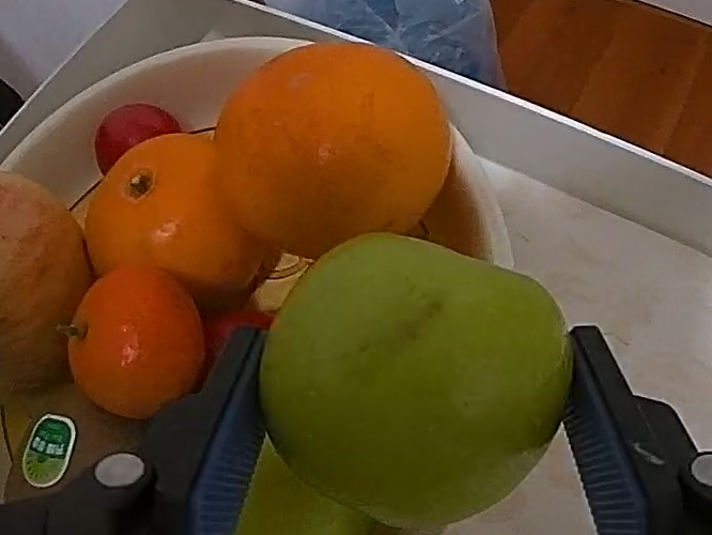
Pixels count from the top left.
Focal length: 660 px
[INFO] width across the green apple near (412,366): 4.8 cm
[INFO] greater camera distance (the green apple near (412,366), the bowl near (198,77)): the bowl
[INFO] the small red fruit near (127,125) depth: 20.9 cm
